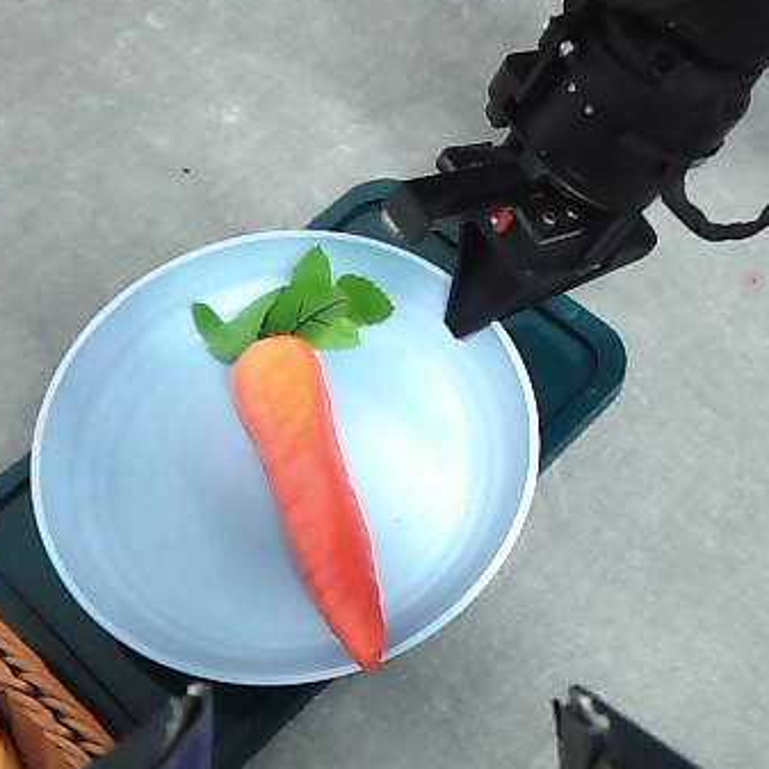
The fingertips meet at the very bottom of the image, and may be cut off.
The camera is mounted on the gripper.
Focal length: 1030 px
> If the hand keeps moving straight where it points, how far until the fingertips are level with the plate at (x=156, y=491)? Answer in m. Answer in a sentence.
The remaining forward travel before the fingers are even with the plate at (x=156, y=491) is 0.299 meters.
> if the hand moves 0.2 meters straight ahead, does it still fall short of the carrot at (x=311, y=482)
Yes
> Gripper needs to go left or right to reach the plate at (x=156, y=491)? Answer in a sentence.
With respect to the fingers, the plate at (x=156, y=491) is located on the left.
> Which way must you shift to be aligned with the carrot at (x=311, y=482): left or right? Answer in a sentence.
To center on the carrot at (x=311, y=482), the arm must translate left.
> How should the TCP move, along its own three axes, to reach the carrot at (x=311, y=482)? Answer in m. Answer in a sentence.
The hand-frame displacement from the fingertips to the carrot at (x=311, y=482) is 0.030 meters to the left, 0.055 meters down and 0.268 meters forward.
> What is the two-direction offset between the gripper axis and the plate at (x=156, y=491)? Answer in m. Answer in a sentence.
To line the gripper up with the plate at (x=156, y=491) in its own frame, it should move 0.096 meters to the left and 0.070 meters down.
